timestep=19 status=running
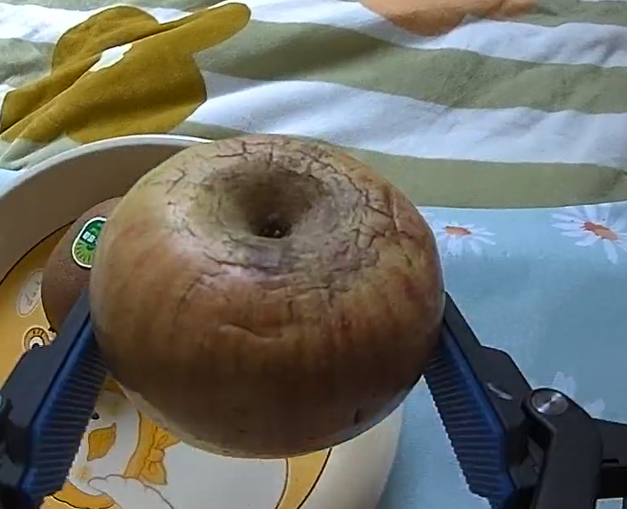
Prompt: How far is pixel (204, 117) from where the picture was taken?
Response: 45.9cm

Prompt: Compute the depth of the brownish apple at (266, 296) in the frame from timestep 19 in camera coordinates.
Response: 7.8cm

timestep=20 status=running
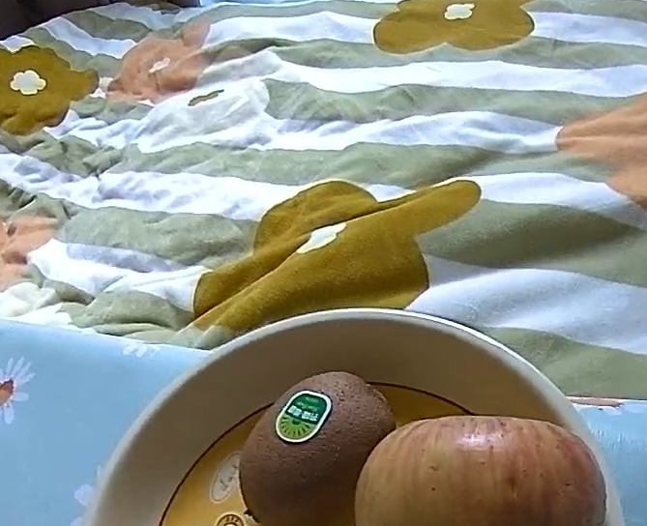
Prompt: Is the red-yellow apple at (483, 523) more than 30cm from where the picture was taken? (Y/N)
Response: N

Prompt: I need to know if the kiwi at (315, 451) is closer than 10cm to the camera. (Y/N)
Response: N

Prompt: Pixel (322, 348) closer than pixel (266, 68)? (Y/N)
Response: Y

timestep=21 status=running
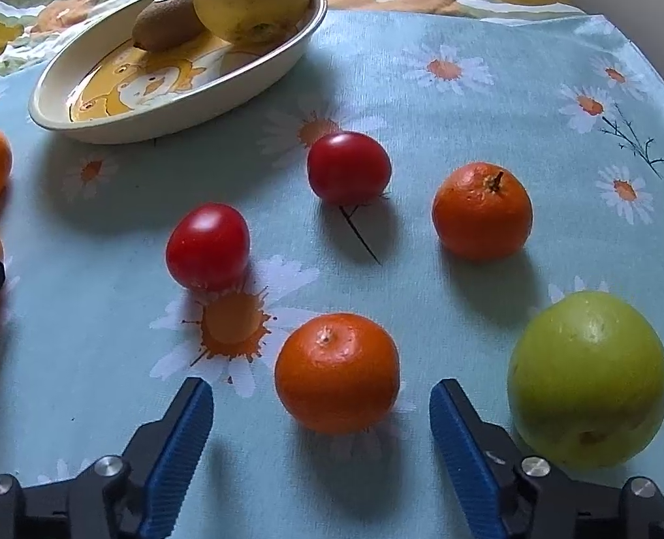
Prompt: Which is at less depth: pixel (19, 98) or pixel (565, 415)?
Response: pixel (565, 415)

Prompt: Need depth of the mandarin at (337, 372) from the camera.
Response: 10.1cm

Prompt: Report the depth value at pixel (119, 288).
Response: 15.1cm

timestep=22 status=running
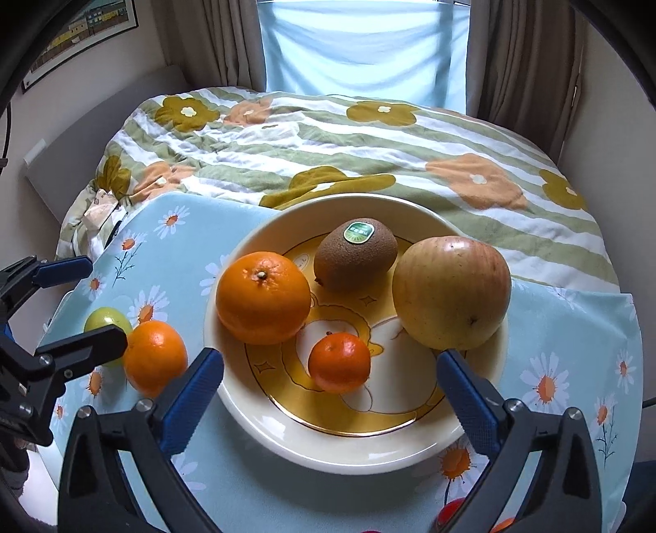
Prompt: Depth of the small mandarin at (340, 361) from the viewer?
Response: 12.8cm

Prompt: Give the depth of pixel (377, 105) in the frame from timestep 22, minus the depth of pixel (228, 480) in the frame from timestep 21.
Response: 66.9cm

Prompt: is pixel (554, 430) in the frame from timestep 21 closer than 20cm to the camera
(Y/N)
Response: Y

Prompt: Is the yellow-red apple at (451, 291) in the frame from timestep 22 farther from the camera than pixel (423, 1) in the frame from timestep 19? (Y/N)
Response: N

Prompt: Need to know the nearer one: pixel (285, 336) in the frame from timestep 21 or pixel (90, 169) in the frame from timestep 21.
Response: pixel (285, 336) in the frame from timestep 21

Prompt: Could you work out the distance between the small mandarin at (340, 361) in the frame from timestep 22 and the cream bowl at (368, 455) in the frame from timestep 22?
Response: 5.5cm

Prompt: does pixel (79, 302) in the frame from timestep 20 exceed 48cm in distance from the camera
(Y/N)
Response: Y

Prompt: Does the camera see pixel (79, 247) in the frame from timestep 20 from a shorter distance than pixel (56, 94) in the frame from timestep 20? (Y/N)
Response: Y

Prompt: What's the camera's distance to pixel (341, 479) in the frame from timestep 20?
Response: 19.1cm

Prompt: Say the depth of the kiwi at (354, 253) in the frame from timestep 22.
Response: 16.1cm

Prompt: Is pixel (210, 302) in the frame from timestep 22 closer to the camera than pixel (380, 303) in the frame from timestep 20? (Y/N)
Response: Y

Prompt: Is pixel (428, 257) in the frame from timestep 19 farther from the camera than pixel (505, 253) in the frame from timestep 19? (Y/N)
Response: N

